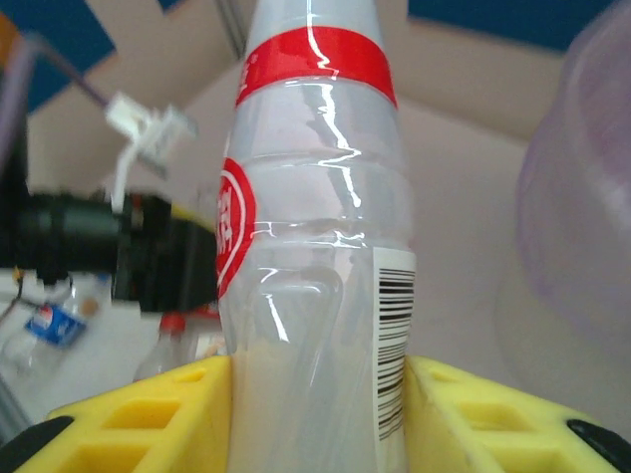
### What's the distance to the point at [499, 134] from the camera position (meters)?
0.583 m

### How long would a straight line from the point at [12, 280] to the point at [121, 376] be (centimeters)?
27.4 cm

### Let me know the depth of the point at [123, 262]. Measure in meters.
0.237 m

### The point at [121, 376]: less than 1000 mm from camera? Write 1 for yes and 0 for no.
1

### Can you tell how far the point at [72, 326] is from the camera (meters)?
0.505 m

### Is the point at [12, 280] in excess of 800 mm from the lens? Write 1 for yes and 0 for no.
0

